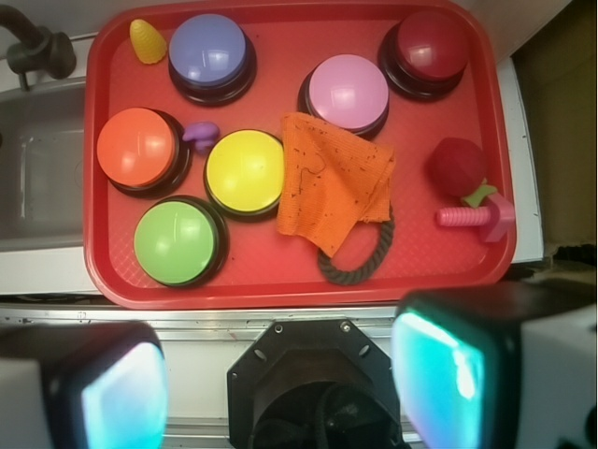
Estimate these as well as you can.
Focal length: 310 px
With the orange button as the reference, is the red tray @ x=281, y=282 to its left or right in the image?
Right.
Which direction, right or left, would a robot push the orange button to get it to the orange cloth @ x=332, y=182?
Right.
Is the orange button too broad to fit between fingers with a 0.1 meters opening? (yes/no)
No.
To reach the red tray @ x=281, y=282 in this image, which way should the orange cloth @ x=332, y=182 go vertically?
Down.
From the orange button, is the red tray @ x=281, y=282 down or up in the frame?
Down.
